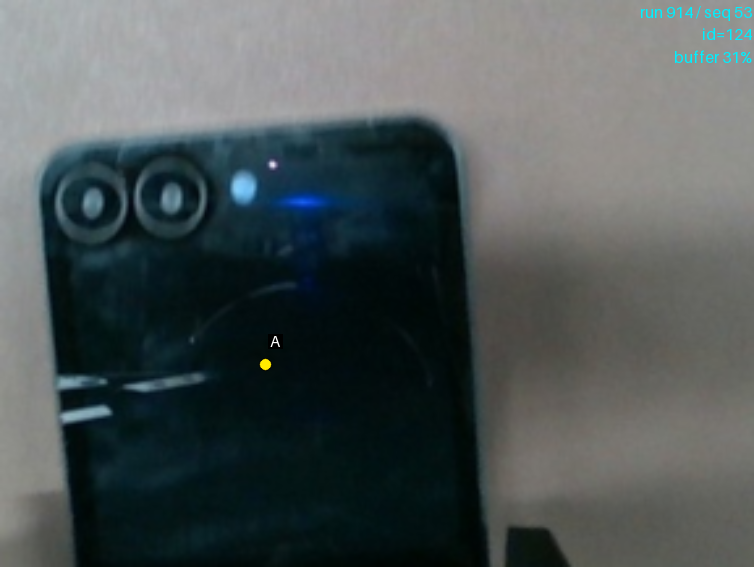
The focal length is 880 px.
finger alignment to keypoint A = Right by 0 centimeters, then up by 4 centimeters.
